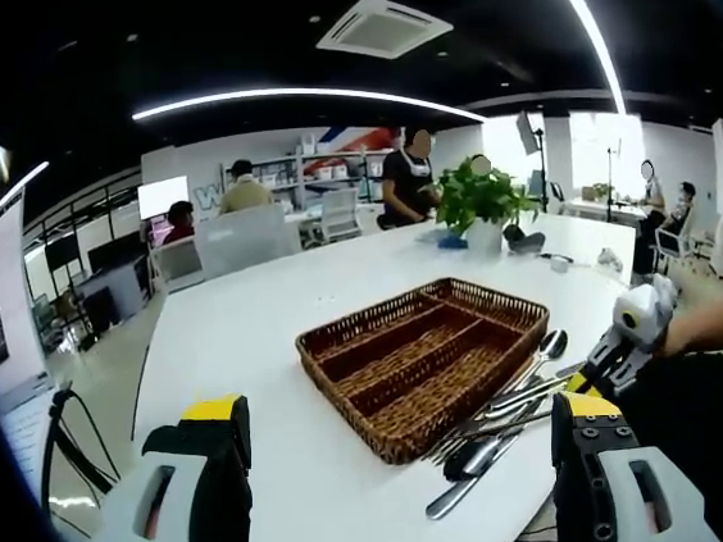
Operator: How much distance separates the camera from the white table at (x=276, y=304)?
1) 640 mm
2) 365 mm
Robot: 1
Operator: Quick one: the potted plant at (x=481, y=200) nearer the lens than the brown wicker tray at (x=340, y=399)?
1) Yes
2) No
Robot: 2
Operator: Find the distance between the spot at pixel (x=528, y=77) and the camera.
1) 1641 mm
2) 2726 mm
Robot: 2
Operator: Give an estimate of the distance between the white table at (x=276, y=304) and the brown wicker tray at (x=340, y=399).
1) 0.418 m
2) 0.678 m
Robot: 1
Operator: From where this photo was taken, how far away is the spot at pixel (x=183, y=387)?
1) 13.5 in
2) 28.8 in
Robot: 1
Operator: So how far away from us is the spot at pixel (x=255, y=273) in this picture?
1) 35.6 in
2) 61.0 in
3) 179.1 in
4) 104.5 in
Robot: 1
